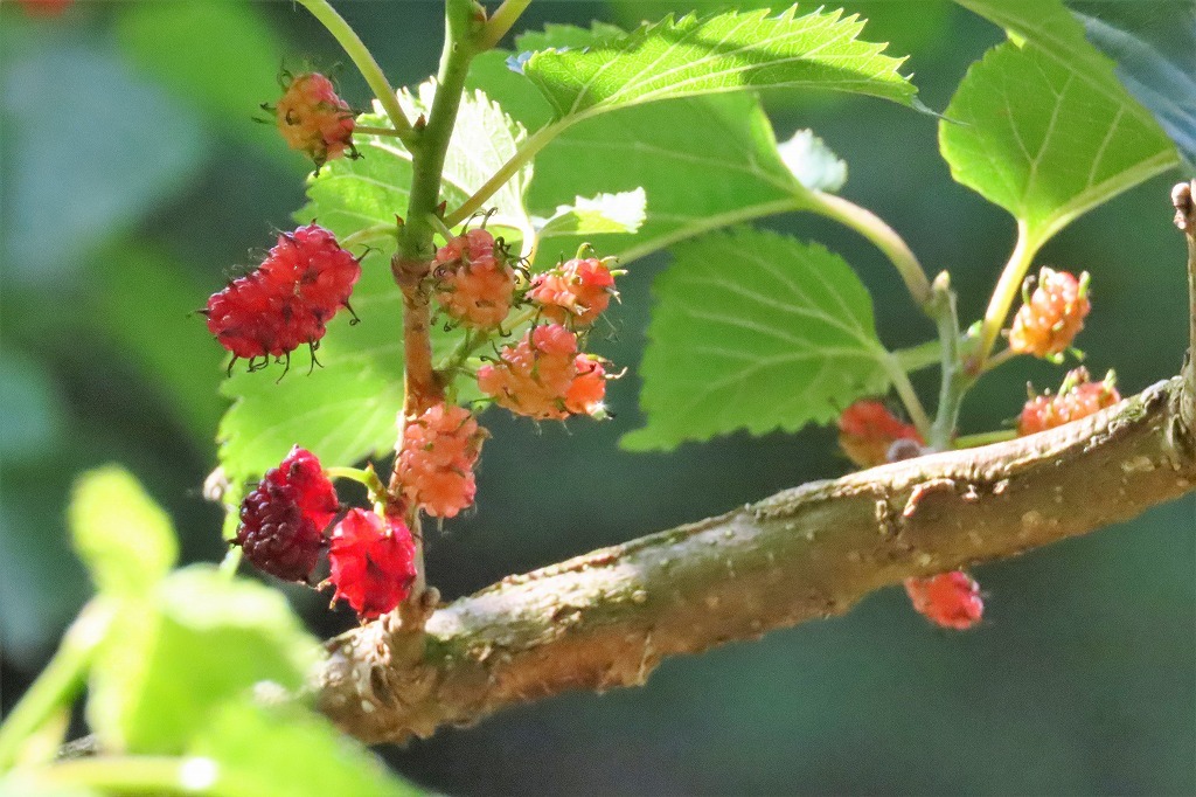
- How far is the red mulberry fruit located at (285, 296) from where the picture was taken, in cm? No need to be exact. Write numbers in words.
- twenty-three centimetres
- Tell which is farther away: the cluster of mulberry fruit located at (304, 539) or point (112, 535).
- the cluster of mulberry fruit located at (304, 539)
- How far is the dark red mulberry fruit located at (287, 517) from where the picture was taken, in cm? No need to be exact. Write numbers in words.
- twenty-four centimetres
